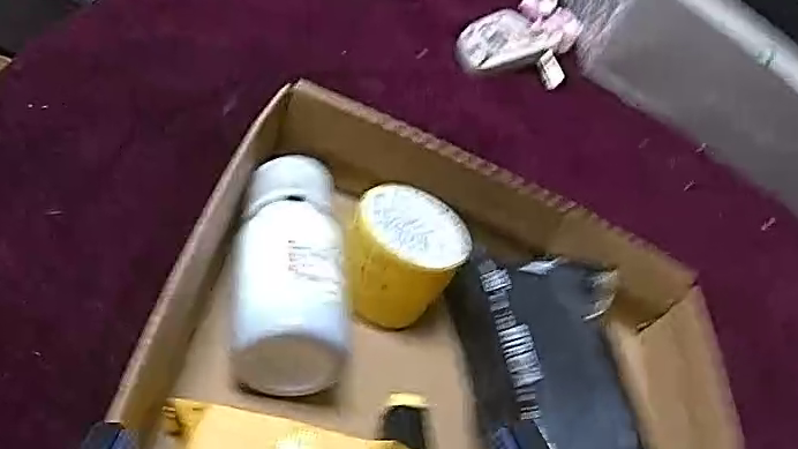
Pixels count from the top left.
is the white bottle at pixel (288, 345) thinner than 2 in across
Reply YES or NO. YES
